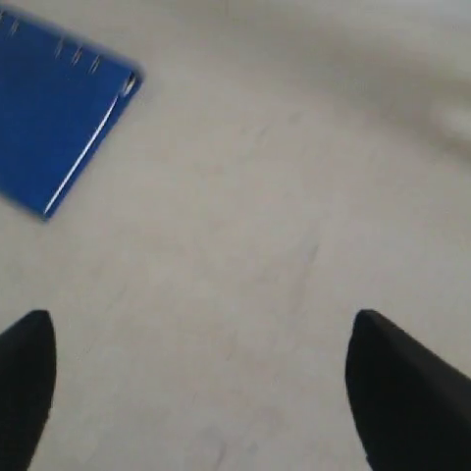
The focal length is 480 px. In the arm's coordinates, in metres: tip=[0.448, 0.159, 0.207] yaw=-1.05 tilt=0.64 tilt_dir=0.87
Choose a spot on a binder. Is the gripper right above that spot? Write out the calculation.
Binder: pixel (10, 97)
Where the gripper would land: (279, 339)
Offset right in the image ≈ -0.223 m
Offset up in the image ≈ 0.198 m
Image right, in the arm's axes = (cos(yaw), sin(yaw)) = (cos(-1.05), sin(-1.05)) = (0.498, -0.867)
Image up, in the arm's axes = (-sin(yaw), cos(yaw)) = (0.867, 0.498)
Move = offset right × image right + offset up × image up = -0.223 × (0.498, -0.867) + 0.198 × (0.867, 0.498) = (0.061, 0.292) m
Target = tip + move = (0.448, 0.159) + (0.061, 0.292) = (0.509, 0.451) m
Length of the move = √(0.061² + 0.292²) = 0.298 m
Lined up (within 0.02 m)? 0.298 ≥ 0.02, so no
